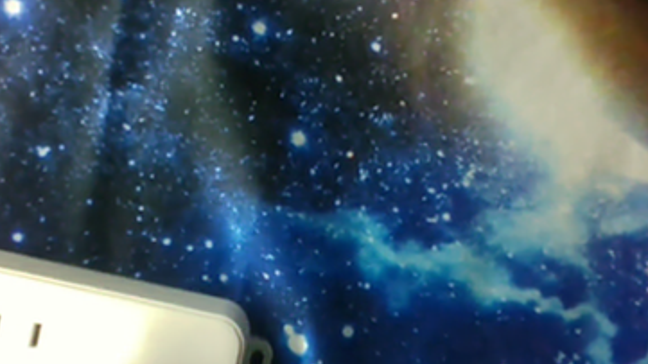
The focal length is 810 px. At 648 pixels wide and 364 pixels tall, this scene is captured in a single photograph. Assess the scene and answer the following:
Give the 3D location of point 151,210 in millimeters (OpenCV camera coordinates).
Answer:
(-56, 9, 262)

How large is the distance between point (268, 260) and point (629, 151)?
4.68 inches

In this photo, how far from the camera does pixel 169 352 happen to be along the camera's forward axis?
239mm

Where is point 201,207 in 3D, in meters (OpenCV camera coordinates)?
(-0.040, 0.008, 0.262)

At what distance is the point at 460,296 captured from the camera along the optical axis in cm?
26.6

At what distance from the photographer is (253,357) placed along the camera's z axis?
0.26 m

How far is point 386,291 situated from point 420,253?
0.02m

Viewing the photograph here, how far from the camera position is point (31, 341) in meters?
0.24

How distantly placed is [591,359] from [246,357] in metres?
0.11

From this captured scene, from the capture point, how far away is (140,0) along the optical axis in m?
0.26

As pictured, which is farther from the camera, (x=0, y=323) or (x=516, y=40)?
(x=516, y=40)

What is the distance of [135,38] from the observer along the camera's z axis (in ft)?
0.84

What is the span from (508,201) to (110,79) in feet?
0.44

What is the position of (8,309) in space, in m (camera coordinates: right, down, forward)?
(-0.094, 0.038, 0.237)

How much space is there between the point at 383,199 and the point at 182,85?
7.5 cm

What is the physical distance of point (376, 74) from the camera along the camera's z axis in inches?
10.18

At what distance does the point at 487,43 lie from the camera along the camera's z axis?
0.26 meters

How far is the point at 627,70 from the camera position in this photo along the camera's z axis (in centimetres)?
26.0

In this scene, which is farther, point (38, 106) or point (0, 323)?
point (38, 106)

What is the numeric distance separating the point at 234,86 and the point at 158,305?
7.3 cm
